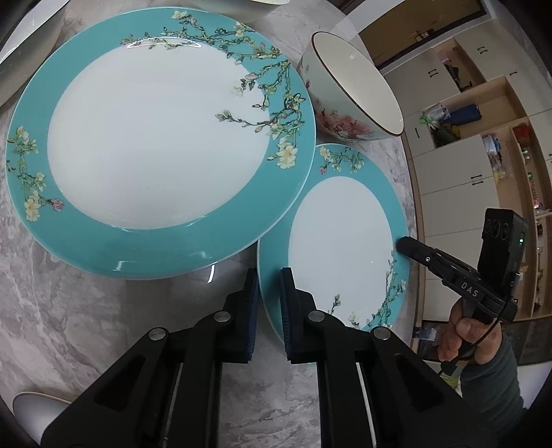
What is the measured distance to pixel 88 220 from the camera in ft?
0.25

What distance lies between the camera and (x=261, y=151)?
13.1 centimetres

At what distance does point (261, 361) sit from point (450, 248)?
7.644 feet

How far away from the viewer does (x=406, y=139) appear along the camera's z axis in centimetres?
205.9

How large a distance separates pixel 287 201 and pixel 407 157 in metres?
2.65

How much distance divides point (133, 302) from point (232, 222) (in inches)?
2.64

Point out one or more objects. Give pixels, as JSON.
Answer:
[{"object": "grey marbled tabletop", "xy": [69, 310]}]

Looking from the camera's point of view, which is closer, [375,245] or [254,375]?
[254,375]

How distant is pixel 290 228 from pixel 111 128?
0.412 feet

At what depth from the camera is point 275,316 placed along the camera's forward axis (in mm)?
112

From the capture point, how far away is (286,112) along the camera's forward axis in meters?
0.13

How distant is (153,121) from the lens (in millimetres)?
102

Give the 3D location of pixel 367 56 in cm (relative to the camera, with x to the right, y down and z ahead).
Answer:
(21.1, -35.7, 31.9)

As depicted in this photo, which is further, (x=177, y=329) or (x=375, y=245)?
(x=375, y=245)

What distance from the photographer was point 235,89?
130 millimetres

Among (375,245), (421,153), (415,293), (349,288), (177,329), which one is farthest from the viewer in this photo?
(421,153)

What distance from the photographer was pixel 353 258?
156 millimetres

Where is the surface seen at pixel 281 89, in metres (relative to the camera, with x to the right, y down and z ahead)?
(0.009, -0.096, 0.134)
